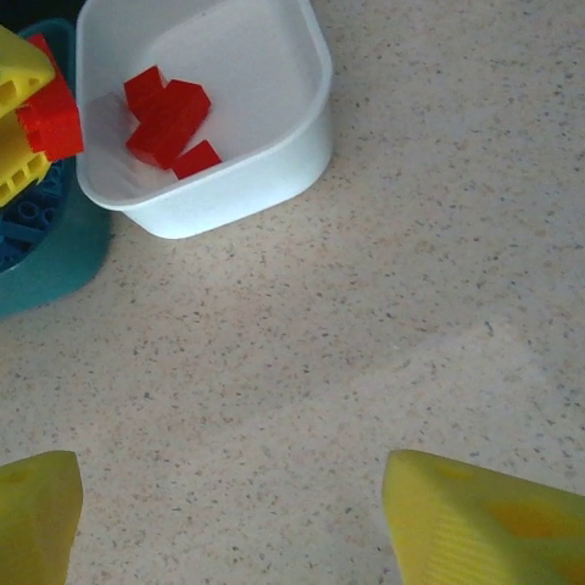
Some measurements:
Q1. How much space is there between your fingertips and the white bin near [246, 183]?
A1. Around 20.3 cm to the white bin near [246, 183].

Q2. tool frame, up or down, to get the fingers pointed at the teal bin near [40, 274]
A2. Move down.

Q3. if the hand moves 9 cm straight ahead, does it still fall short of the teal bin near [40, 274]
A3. Yes.

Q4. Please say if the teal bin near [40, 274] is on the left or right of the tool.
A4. Hmm, left.

